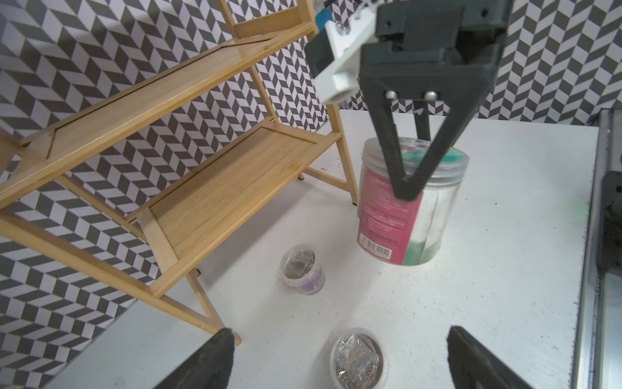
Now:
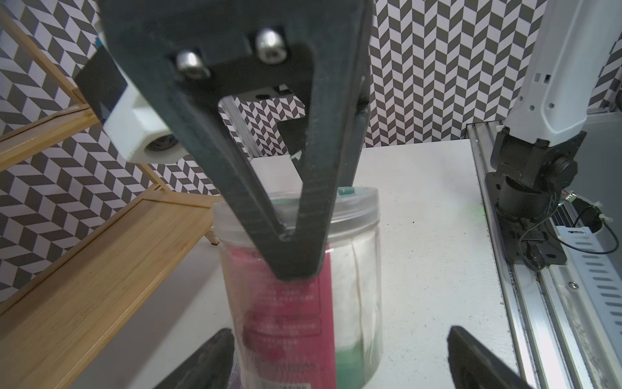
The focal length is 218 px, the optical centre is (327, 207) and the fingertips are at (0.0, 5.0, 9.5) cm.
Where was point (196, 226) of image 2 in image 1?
[305, 155]
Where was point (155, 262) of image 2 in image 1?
[275, 175]
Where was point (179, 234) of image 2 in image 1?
[292, 158]
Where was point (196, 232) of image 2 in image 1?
[306, 160]
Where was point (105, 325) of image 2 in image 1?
[245, 208]
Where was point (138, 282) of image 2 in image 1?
[264, 186]
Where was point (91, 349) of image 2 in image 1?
[238, 219]
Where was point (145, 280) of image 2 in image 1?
[269, 186]
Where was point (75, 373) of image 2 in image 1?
[229, 230]
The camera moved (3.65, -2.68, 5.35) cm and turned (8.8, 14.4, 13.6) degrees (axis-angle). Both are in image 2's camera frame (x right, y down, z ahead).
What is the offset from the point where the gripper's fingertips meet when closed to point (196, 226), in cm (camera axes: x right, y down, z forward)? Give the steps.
Same point in image 1: (305, 155)
Lens distortion: small
Without the rotation = (305, 155) rotated by (-8.8, -14.4, -13.6) degrees = (240, 201)
Disparity in x = 240 - 196 = 44 px
Pixels from centre = 240 - 327 = -87 px
Depth = (focal length * move right - pixels from centre * move ahead) / disparity = (218 * 3.65 - (-87) * 5.35) / 44 = (795.7 - (-465.45)) / 44 = 1261.15 / 44 = 28.7 cm
Right of the camera ≈ -17.5 cm
Down from the camera ≈ 2.2 cm
From the fingertips = (right, down, depth) - fingertips = (-17.5, 2.2, 28.7) - (0.0, 5.0, 9.5) = (-17.5, -2.8, 19.2) cm
Is that point where the fingertips would close? no
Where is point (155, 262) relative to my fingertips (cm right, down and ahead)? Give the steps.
Same point in image 1: (275, 175)
Lens distortion: small
Without the rotation = (275, 175) rotated by (-8.8, -14.4, -13.6) degrees = (210, 228)
Disparity in x = 210 - 155 = 55 px
Pixels from centre = 210 - 327 = -117 px
Depth = (focal length * move right - pixels from centre * move ahead) / disparity = (218 * 3.65 - (-117) * 5.35) / 55 = (795.7 - (-625.95)) / 55 = 1421.65 / 55 = 25.8 cm
Right of the camera ≈ -20.7 cm
Down from the camera ≈ 6.0 cm
From the fingertips = (right, down, depth) - fingertips = (-20.7, 6.0, 25.8) - (0.0, 5.0, 9.5) = (-20.7, 1.0, 16.3) cm
Is that point where the fingertips would close? no
